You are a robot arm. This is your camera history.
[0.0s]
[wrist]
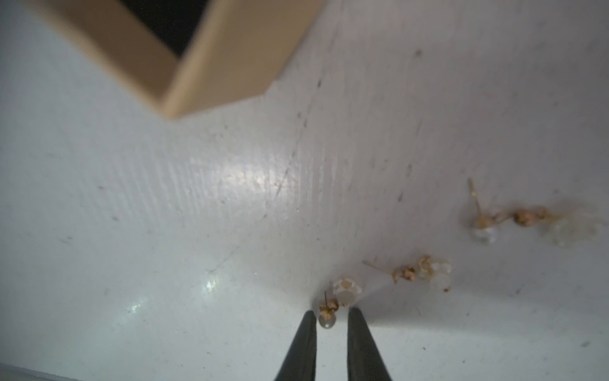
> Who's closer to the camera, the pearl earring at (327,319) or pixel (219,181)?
Pixel (219,181).
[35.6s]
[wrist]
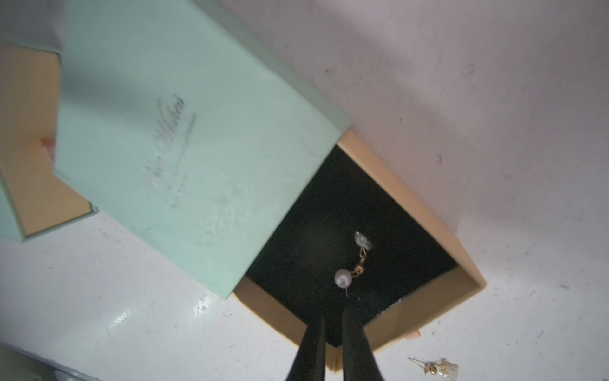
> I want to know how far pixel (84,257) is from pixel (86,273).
1.6 centimeters.
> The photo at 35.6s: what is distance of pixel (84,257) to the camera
16.7 centimeters.
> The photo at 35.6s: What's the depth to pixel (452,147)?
9.3 centimeters.
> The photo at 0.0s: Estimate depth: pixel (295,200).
6.9 centimeters.
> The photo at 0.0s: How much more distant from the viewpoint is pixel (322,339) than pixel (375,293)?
2.0 centimeters.
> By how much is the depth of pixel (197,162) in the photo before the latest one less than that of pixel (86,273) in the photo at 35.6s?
10.7 centimeters.
